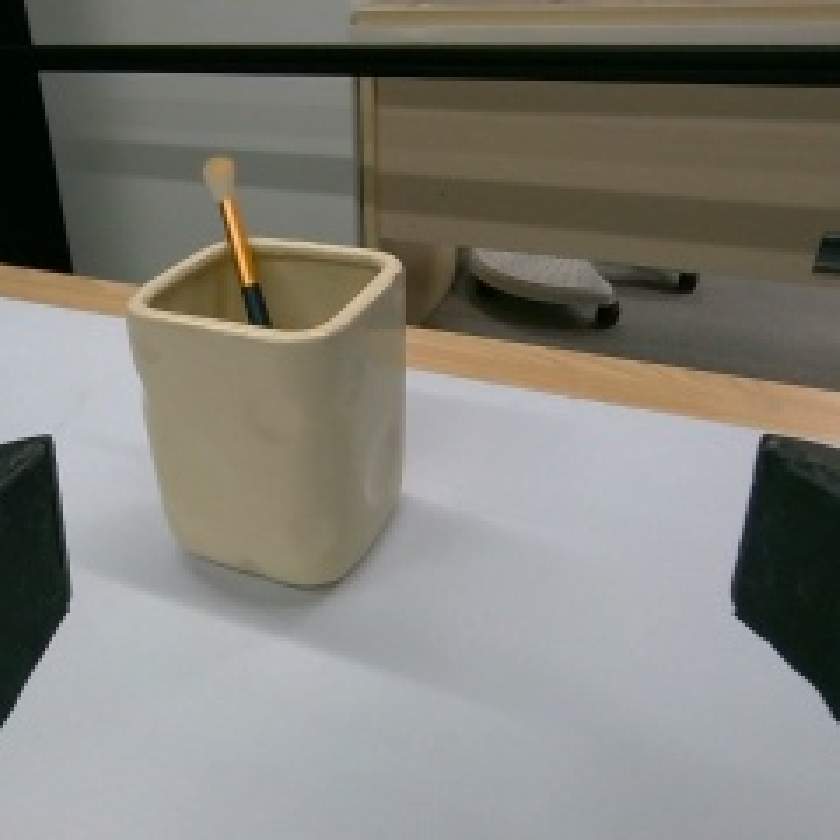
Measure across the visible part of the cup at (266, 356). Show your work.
True span ≈ 12.9 cm
Edges: (266, 239), (266, 575)
Apparent span = 575 - 239 = 336 px
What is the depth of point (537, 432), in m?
0.373
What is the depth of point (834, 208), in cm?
117.9
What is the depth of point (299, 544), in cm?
26.5
